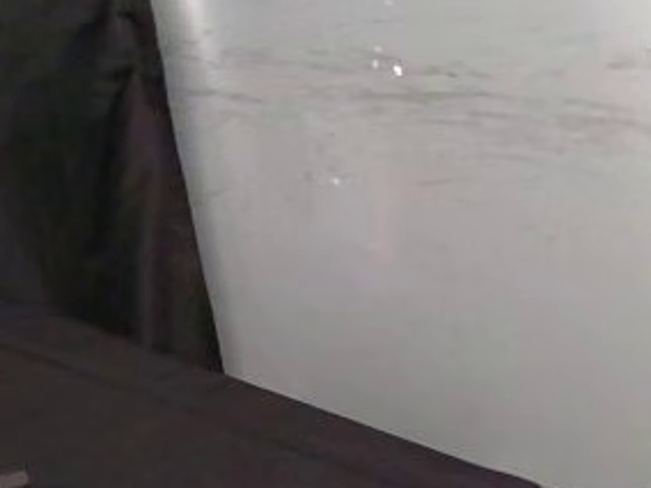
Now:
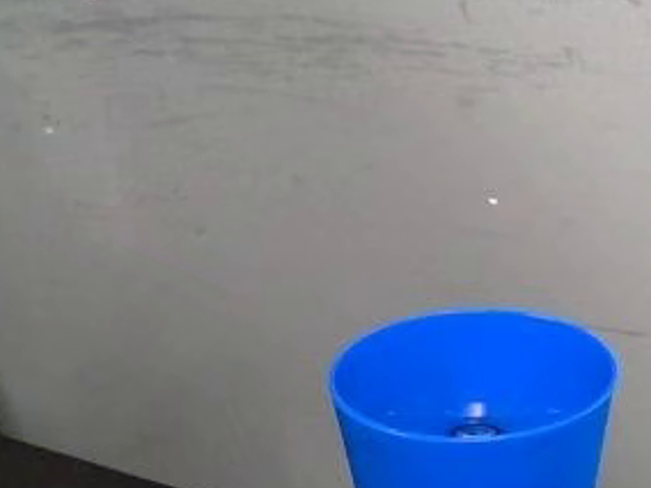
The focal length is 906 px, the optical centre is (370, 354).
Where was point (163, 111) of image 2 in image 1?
[442, 171]
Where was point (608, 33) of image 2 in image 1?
out of view
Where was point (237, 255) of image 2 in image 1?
[483, 302]
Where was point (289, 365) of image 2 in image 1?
[513, 407]
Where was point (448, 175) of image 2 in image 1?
out of view
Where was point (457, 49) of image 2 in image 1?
out of view
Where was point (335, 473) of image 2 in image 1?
out of view
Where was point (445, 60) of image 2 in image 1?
out of view
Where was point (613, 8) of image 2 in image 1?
out of view
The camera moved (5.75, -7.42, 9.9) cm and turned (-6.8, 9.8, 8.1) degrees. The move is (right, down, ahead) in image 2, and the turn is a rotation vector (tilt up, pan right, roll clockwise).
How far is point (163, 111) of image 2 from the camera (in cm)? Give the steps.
In image 1: (442, 171)
Lens distortion: small
With the camera's turn undone = (442, 171) rotated by (6.8, -9.8, -8.1) degrees = (251, 57)
Parallax in x = 251 − 163 = 88 px
Pixels from centre = 251 − 370 = -119 px
Depth = (focal length × move right − pixels from centre × move ahead) ÷ parallax = (906 × 5.75 − (-119) × 9.9) ÷ 88 = (5209.5 − (-1178.1)) ÷ 88 = 6387.6 ÷ 88 = 72.6 cm
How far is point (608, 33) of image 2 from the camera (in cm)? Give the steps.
In image 1: out of view, so can't triangulate
Depth by eye ≈ 53.2 cm
